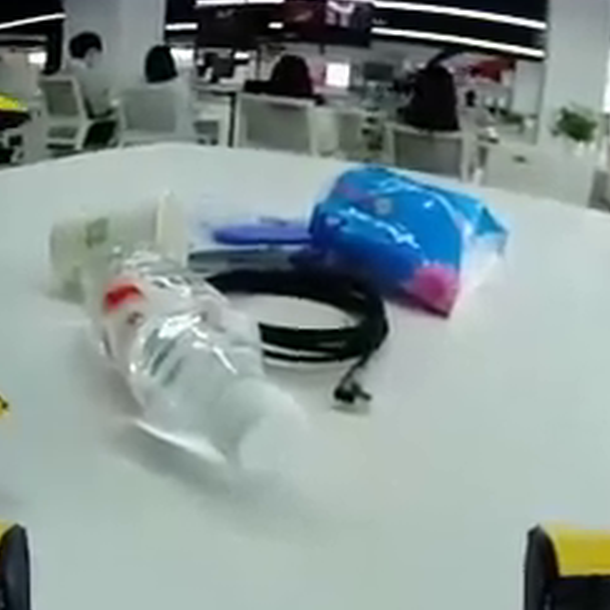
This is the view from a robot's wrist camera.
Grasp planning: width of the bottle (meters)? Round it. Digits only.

0.06

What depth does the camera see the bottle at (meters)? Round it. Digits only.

0.21

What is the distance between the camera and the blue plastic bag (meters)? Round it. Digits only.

0.39

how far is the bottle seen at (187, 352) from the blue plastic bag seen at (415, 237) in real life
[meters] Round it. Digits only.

0.24

